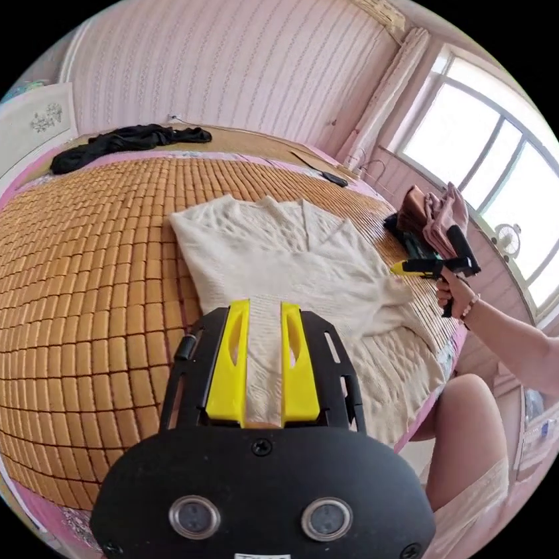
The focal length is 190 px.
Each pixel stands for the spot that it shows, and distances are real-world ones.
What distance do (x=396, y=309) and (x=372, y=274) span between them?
10.7 cm

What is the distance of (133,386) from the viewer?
147 mm

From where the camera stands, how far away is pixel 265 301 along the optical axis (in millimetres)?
281

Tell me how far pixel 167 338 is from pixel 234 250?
0.191 metres

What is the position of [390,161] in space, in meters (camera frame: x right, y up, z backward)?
(1.246, 1.344, -1.664)

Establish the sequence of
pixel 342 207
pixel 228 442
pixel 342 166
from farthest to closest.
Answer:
pixel 342 166
pixel 342 207
pixel 228 442

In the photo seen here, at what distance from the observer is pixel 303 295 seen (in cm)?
31.5

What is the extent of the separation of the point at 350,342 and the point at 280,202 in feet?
1.445

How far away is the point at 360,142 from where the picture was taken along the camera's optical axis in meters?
1.701

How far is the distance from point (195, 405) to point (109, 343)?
214 millimetres

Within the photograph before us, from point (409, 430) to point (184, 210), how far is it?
0.642 m

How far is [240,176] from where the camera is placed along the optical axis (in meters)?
0.597

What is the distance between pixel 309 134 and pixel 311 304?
7.333 feet

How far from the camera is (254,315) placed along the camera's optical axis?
25.7 centimetres

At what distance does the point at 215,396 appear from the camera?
60 millimetres

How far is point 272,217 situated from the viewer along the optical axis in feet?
1.547

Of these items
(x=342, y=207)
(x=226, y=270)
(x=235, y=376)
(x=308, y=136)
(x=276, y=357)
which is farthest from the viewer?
(x=308, y=136)

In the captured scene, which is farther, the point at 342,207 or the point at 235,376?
the point at 342,207

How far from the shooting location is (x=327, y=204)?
68.6 centimetres

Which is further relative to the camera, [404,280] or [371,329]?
[404,280]

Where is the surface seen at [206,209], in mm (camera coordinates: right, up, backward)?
(-161, 160, -386)

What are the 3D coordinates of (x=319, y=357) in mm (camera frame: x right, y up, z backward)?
(19, -36, -80)

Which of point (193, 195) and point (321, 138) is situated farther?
point (321, 138)
